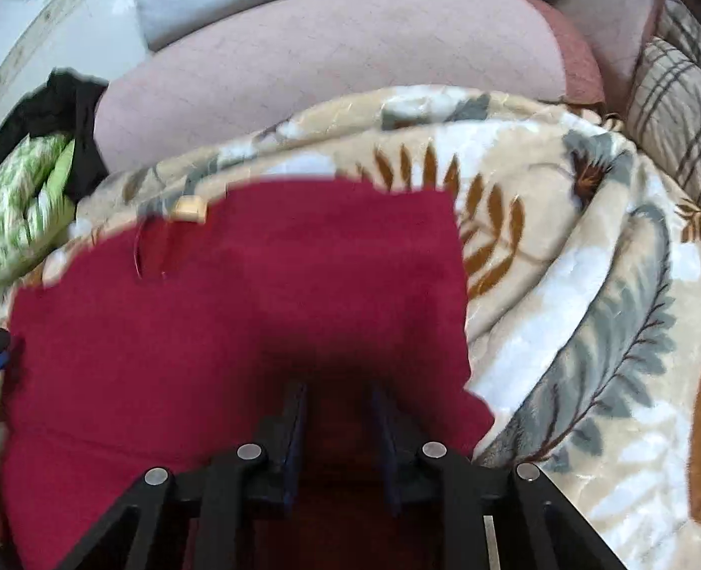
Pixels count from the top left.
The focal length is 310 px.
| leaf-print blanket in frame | yes |
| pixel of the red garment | (241, 279) |
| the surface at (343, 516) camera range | 9cm |
